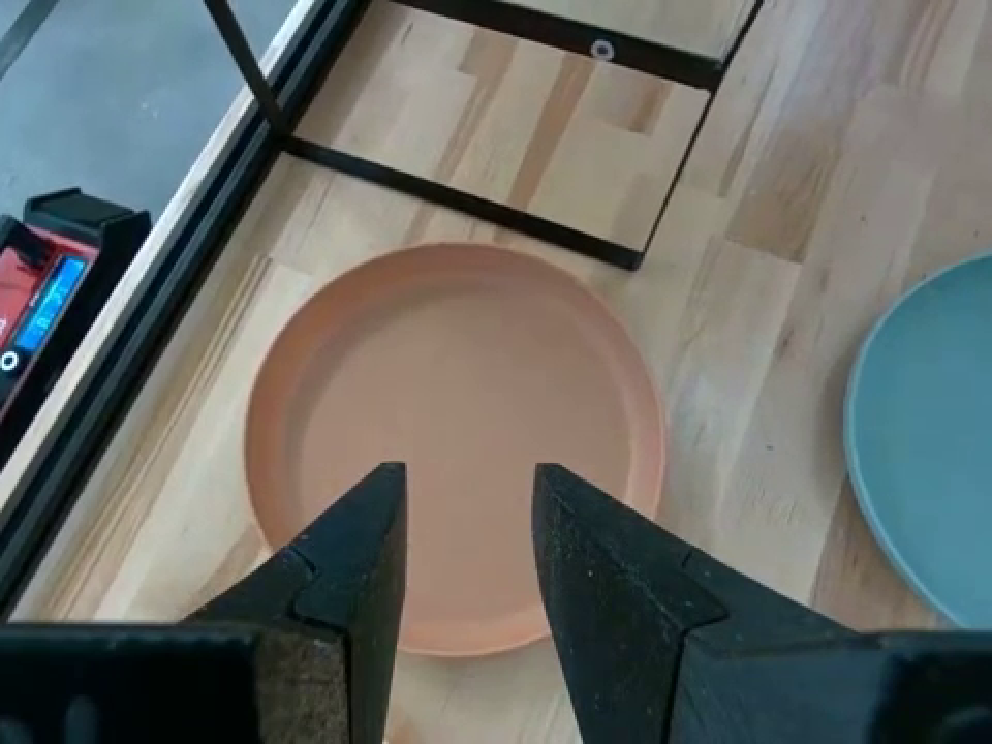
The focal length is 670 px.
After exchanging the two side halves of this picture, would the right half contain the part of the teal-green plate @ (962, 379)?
No
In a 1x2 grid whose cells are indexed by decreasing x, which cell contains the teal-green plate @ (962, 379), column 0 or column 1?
Column 0
